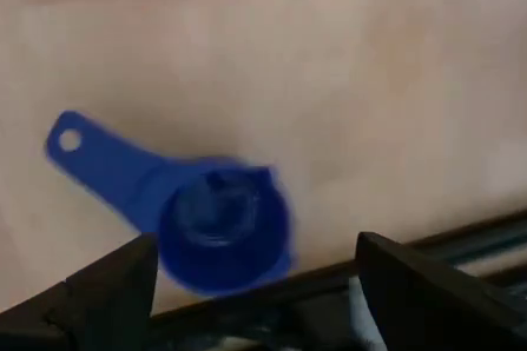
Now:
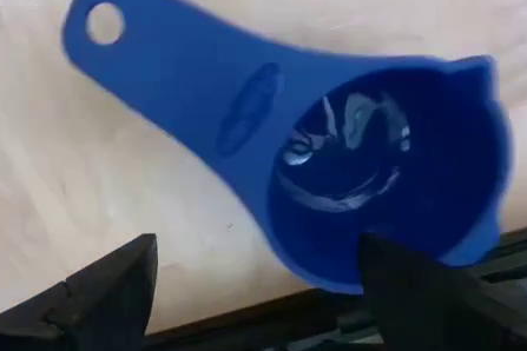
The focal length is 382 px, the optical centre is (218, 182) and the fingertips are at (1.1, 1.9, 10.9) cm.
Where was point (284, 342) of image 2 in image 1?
[183, 335]
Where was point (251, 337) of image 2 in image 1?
[163, 332]
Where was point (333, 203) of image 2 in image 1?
[210, 237]
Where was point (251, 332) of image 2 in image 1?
[163, 329]
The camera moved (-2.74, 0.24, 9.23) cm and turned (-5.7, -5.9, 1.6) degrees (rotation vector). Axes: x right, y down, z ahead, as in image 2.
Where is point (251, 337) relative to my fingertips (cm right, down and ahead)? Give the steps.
Same point in image 1: (163, 332)
Lens distortion: small
Corrected for the turn = (163, 332) rotated by (5.7, 5.9, -1.6) degrees = (207, 289)
Parallax in y = 289 − 337 = -48 px
Pixels from centre = 289 − 182 = 107 px
Depth = (focal length × move down − pixels from centre × move ahead) / parallax = (382 × 0.24 − 107 × 9.23) / (-48) = (91.68 − 987.61) / (-48) = -895.93 / (-48) = 18.7 cm
Right of the camera = (x − centre x) × depth / focal length = (251 − 218) × 18.7 / 382 = 1.6 cm
Down from the camera = (y − centre y) × depth / focal length = (337 − 182) × 18.7 / 382 = 7.6 cm
Offset = (right, down, depth) − fingertips = (1.6, 7.6, 18.7) − (1.1, 1.9, 10.9) = (0.5, 5.7, 7.8) cm
Between the fingers? no
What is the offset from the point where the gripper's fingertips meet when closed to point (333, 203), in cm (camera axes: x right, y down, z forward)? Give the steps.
Same point in image 1: (210, 237)
Lens distortion: small
Corrected for the turn = (210, 237) rotated by (5.7, 5.9, -1.6) degrees = (250, 198)
Parallax in x = 250 − 333 = -83 px
Pixels from centre = 250 − 218 = 32 px
Depth = (focal length × move right − pixels from centre × move ahead) / parallax = (382 × (-2.74) − 32 × 9.23) / (-83) = (-1046.68 − 295.36) / (-83) = -1342.04 / (-83) = 16.2 cm
Right of the camera = (x − centre x) × depth / focal length = (333 − 218) × 16.2 / 382 = 4.9 cm
Down from the camera = (y − centre y) × depth / focal length = (203 − 182) × 16.2 / 382 = 0.9 cm
Offset = (right, down, depth) − fingertips = (4.9, 0.9, 16.2) − (1.1, 1.9, 10.9) = (3.8, -1.0, 5.3) cm
Between the fingers? no
